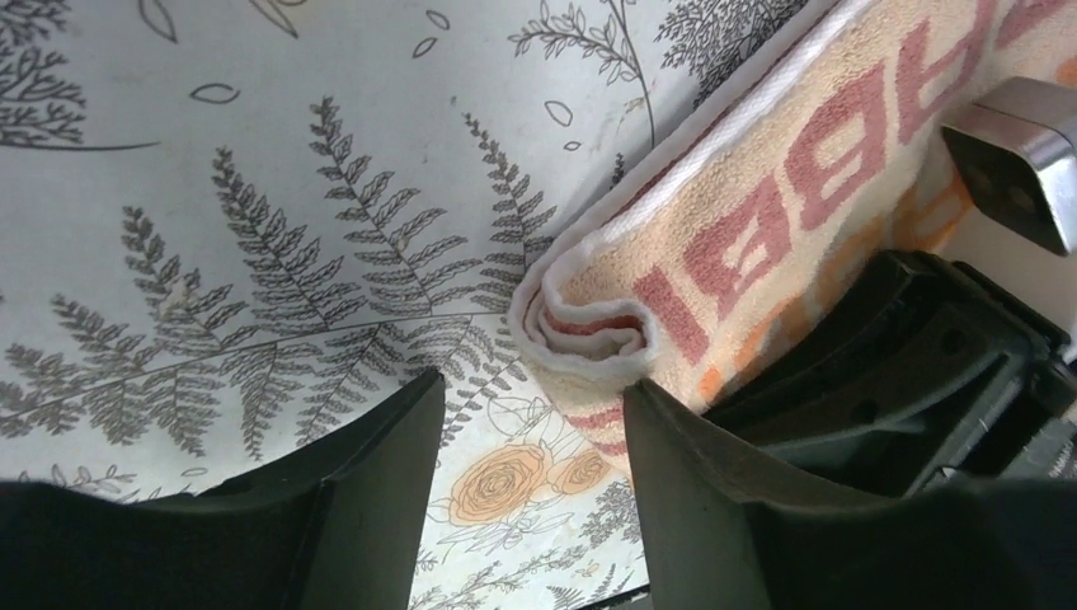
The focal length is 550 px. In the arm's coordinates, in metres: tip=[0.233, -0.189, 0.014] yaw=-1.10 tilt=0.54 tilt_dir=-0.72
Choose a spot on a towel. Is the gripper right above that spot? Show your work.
Towel: at (690, 278)
Going straight down, the gripper lands at: (528, 378)
Gap right in the picture ≈ 0.051 m
Gap up in the picture ≈ 0.019 m
Picture right, in the arm's axes = (cos(yaw), sin(yaw)) = (cos(-1.10), sin(-1.10)) = (0.454, -0.891)
Picture up, in the arm's axes = (-sin(yaw), cos(yaw)) = (0.891, 0.454)
Move = gap right * picture right + gap up * picture up = 0.051 * (0.454, -0.891) + 0.019 * (0.891, 0.454) = (0.040, -0.037) m
Goal = tip + move = (0.233, -0.189) + (0.040, -0.037) = (0.273, -0.226) m
Length of the move = sqrt(0.040^2 + (-0.037)^2) = 0.054 m
Lined up (within 0.02 m)? 0.054 >= 0.02, so no
